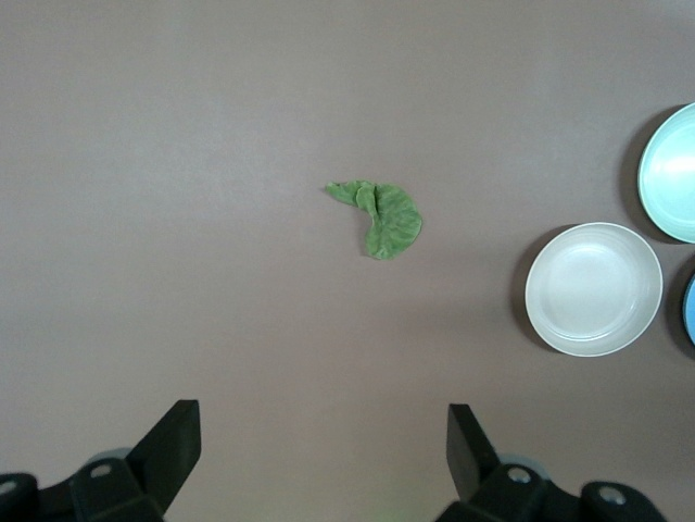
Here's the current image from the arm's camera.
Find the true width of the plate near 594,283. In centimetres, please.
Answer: 19.7 centimetres
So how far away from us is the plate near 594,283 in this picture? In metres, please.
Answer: 0.615 metres
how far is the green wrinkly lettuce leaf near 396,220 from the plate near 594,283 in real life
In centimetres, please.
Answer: 30.6 centimetres
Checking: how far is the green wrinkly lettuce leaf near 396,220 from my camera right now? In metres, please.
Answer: 0.610 metres
